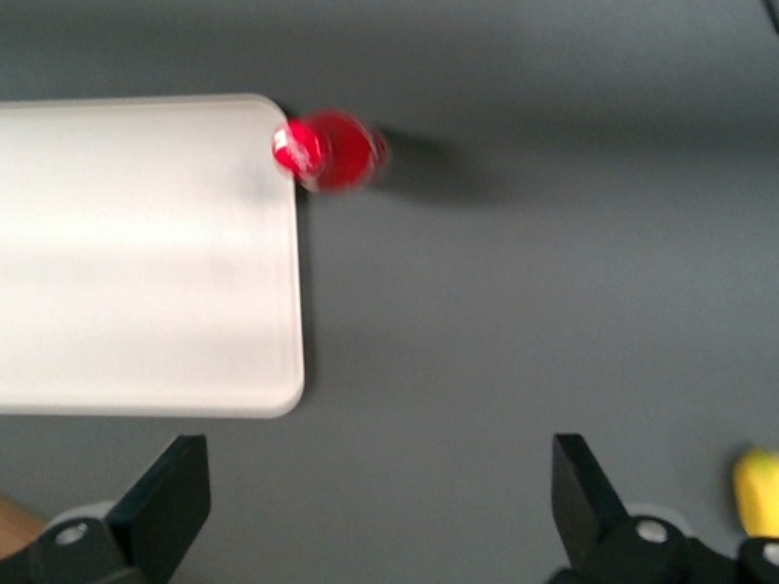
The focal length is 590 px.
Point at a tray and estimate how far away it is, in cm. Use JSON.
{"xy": [102, 260], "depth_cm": 50.5}
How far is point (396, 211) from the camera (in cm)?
48.6
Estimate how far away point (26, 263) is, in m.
0.509
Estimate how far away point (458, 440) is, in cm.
50.7
